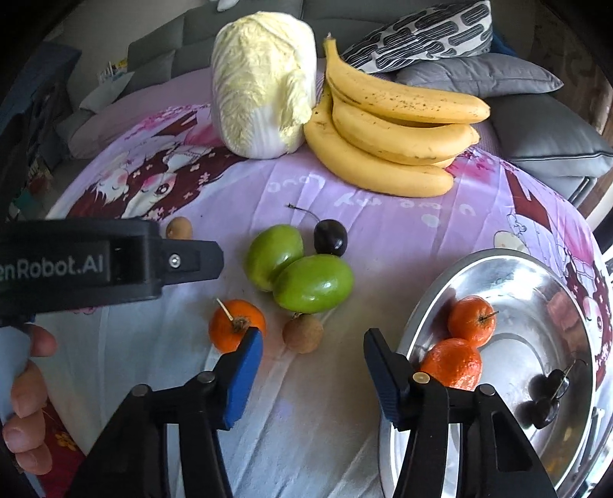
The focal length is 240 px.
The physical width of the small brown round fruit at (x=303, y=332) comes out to 1in.
